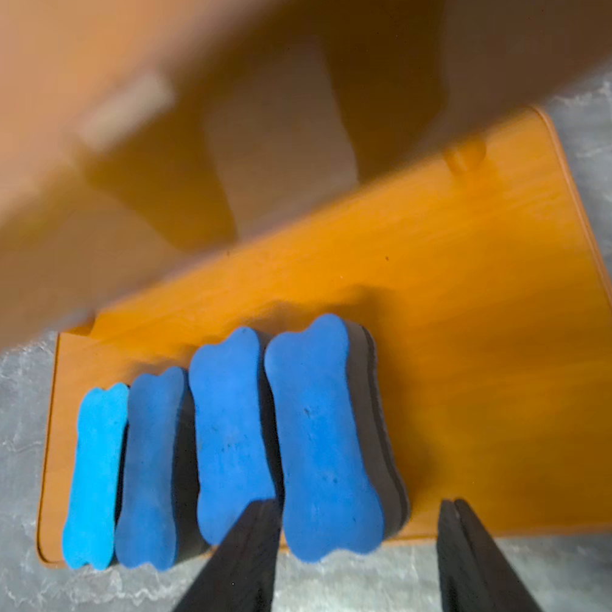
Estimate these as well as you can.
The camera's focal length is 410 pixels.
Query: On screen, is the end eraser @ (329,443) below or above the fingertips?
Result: above
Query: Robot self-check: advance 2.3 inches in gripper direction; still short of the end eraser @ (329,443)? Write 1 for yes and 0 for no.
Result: 0
